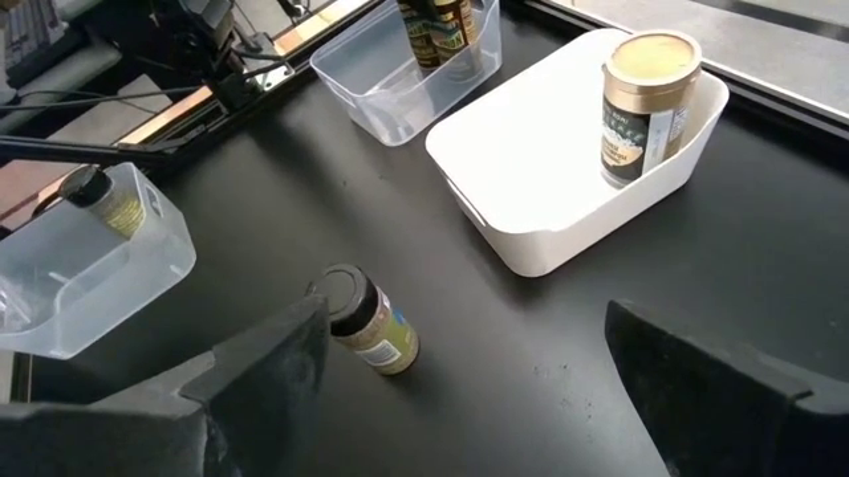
From where the picture was taken, the grey-topped jar at column 365, row 319 is about 10.8 inches away.
Relative to where the gripper currently aims, the grey-topped jar at column 365, row 319 lies 2.1 inches left and 3.4 inches down.
